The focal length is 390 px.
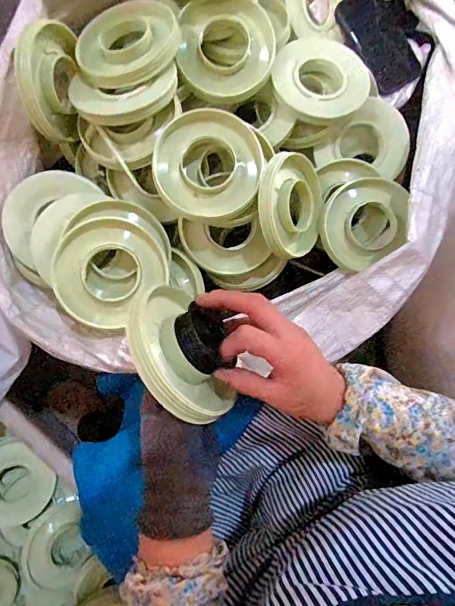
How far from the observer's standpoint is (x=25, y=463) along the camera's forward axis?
27.58 inches

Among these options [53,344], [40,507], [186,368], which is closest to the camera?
[186,368]

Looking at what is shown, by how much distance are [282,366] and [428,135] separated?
1.328 ft

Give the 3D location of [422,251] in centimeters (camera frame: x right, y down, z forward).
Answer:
(23.9, -6.3, 47.6)

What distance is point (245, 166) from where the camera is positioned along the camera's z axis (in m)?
0.47

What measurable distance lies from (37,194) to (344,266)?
1.335ft

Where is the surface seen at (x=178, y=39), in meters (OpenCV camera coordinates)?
(-0.060, -0.322, 0.474)

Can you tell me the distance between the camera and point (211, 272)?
0.52m

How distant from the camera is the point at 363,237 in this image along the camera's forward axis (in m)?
0.57

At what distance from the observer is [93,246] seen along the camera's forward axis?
1.495 feet

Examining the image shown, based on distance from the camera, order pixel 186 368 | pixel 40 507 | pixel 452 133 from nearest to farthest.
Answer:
pixel 186 368
pixel 452 133
pixel 40 507

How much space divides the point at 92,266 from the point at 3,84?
229 mm

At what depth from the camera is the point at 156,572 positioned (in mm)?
302

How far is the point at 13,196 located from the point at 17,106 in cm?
10.6

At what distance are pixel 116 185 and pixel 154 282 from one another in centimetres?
15.1

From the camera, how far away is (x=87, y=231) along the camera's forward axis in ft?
1.49

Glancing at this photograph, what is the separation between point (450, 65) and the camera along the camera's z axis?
56.0cm

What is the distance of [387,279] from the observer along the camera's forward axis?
47.0cm

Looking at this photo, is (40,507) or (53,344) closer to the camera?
(53,344)

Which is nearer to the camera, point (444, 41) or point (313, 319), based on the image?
point (313, 319)

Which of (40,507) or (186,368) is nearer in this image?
(186,368)

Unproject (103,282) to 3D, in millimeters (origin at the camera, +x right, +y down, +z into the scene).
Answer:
(-150, -25, 472)

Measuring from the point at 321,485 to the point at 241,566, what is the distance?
0.11m
